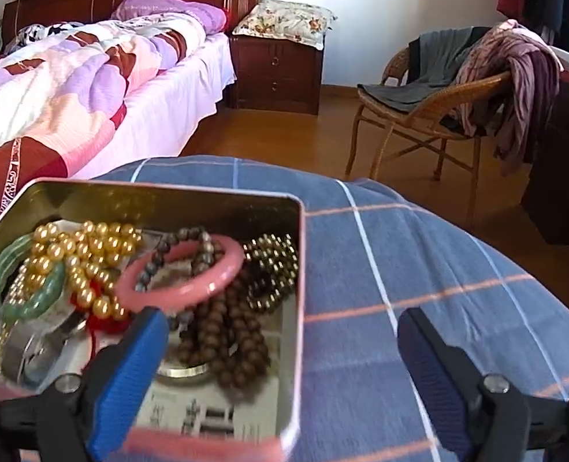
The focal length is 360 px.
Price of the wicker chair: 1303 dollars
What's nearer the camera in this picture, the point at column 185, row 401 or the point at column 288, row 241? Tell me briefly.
The point at column 185, row 401.
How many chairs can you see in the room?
There is one chair.
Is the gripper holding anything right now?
No, its fingers are open and it doesn't appear to be holding anything.
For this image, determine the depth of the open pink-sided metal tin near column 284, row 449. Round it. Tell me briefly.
0.11 meters.
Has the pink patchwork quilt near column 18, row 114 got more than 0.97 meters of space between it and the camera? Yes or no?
No
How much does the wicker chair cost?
The wicker chair costs 1303 dollars.
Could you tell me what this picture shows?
An open tin of beads and bangles sits on a blue checked cloth in a bedroom, with a bed, a small cabinet and a wicker chair behind it.
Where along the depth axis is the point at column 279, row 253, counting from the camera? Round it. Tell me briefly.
The depth is 0.20 meters.
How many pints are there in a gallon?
Eight pints
